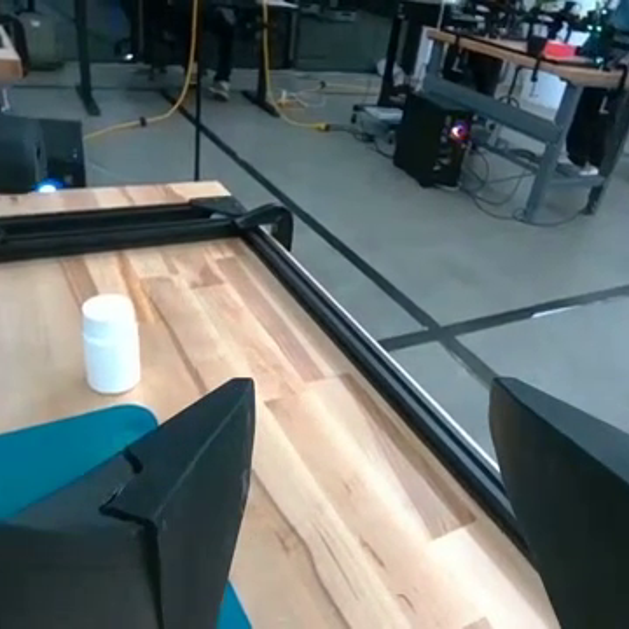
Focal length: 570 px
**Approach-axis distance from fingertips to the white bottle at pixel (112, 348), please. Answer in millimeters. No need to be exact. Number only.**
289

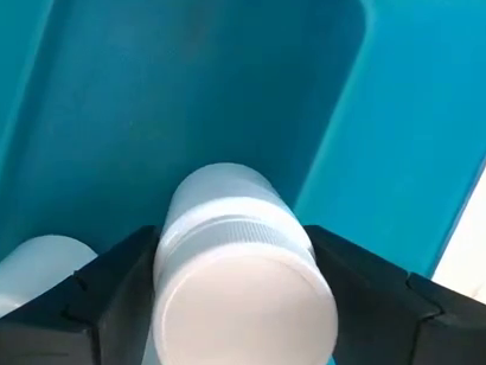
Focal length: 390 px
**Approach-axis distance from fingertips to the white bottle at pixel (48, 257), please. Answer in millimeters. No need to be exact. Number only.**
10

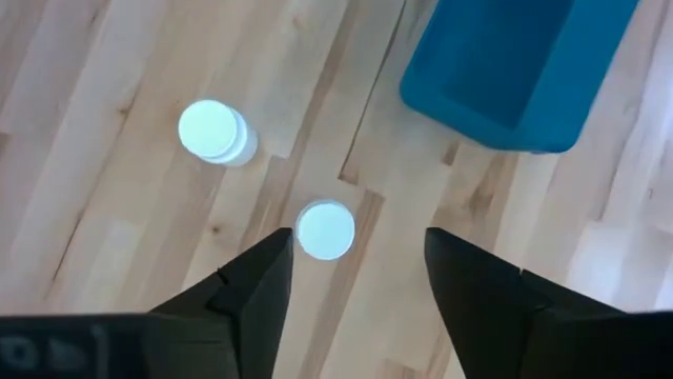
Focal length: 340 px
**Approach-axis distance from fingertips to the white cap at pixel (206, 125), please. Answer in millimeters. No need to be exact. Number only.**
112

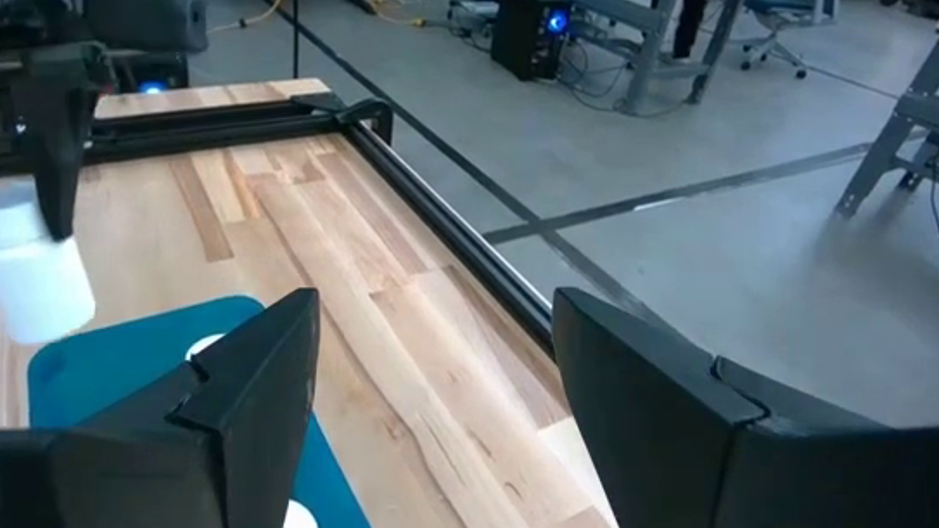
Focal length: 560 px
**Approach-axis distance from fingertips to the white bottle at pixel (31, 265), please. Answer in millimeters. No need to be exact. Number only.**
130

